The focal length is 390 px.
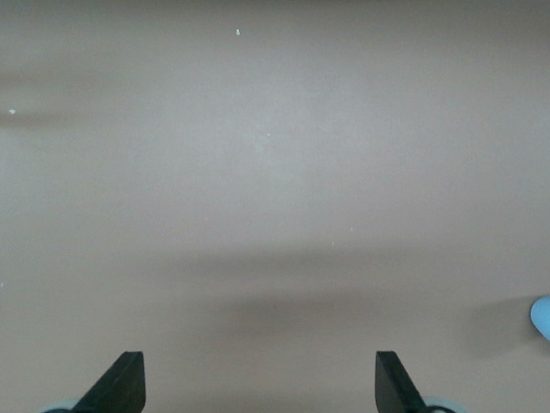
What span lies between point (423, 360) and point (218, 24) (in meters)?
0.562

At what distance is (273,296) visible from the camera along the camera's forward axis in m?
0.567

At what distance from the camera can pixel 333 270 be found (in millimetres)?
561

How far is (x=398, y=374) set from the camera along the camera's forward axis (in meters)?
0.127

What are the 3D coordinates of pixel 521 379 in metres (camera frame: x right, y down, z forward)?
(0.367, 0.258, 0.567)

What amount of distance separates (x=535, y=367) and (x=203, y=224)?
0.534 m

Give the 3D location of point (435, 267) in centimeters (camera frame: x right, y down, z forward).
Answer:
(23.0, 8.8, 55.6)

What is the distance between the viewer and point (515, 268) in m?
0.553

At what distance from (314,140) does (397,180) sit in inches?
5.11

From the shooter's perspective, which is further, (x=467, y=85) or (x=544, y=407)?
(x=544, y=407)

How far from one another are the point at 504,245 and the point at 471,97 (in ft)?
0.707

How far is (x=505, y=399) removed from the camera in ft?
1.871

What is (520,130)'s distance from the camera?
53.6 cm

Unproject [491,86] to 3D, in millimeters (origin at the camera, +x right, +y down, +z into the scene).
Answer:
(299, -166, 532)

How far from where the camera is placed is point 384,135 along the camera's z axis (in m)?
0.542

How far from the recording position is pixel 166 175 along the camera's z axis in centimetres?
55.6

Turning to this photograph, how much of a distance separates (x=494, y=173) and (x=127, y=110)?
0.522 m

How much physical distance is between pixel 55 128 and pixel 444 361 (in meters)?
0.653

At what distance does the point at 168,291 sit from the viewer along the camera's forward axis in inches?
22.45
